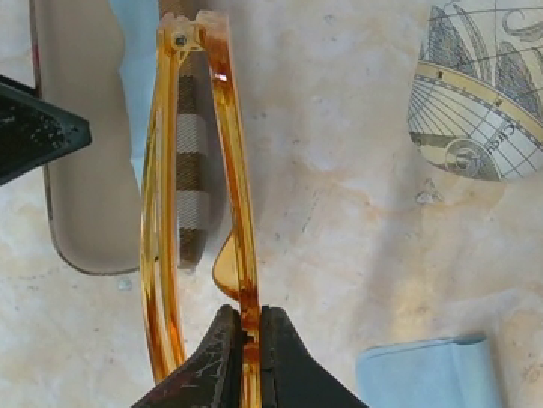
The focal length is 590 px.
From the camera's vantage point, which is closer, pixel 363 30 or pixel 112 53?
pixel 363 30

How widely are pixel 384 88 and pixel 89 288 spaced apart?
198 mm

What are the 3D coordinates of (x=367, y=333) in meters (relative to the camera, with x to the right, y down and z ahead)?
(0.045, 0.061, 0.274)

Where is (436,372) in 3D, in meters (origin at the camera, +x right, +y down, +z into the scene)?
(0.074, 0.075, 0.259)

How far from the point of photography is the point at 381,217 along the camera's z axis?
0.895ft

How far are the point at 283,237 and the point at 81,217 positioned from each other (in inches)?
3.89

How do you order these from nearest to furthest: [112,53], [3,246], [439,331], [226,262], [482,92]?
[226,262] → [482,92] → [439,331] → [112,53] → [3,246]

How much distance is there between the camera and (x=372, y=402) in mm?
272

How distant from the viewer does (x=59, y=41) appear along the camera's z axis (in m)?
0.295

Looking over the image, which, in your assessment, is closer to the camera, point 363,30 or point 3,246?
point 363,30

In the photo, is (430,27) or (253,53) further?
(253,53)

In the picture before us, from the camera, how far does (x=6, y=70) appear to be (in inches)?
14.38

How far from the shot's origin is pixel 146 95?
0.303 metres

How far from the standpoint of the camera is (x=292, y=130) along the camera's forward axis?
0.954ft

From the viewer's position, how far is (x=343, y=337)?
0.914 ft

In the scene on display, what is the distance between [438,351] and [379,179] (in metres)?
0.082

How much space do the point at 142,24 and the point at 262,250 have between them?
131 mm

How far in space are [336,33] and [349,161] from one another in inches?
2.39

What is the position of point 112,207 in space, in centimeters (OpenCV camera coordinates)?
(-8.1, 0.2, 29.9)

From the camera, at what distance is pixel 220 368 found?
0.321 feet

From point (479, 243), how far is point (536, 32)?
0.089 m

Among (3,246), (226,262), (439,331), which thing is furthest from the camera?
(3,246)

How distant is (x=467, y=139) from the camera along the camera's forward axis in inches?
8.90
